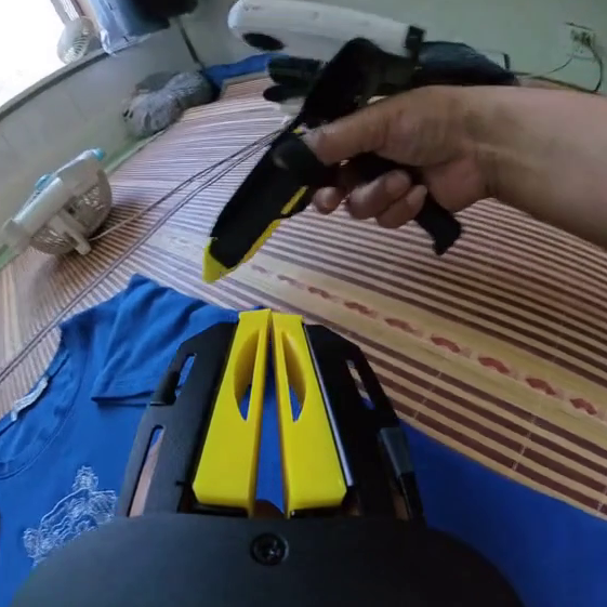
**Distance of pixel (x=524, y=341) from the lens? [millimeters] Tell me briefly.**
Roughly 260 millimetres.

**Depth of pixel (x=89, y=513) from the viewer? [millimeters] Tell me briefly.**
Depth: 222 millimetres.

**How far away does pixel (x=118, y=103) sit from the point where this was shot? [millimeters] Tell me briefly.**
About 1432 millimetres from the camera.

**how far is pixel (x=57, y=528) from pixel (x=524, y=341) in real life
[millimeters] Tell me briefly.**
That's roughly 539 millimetres.

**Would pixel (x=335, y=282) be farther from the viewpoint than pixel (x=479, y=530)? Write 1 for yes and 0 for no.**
1

